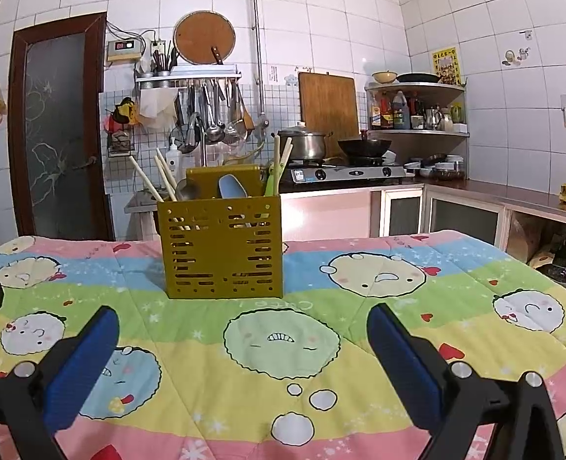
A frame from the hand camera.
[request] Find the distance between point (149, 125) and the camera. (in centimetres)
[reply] 141.5 centimetres
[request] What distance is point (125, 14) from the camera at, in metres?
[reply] 1.286 metres
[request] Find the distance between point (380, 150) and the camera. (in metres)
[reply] 1.604 metres
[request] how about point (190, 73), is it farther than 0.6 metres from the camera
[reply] yes
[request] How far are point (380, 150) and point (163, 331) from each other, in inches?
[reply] 61.9 inches
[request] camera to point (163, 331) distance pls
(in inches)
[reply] 11.6 inches
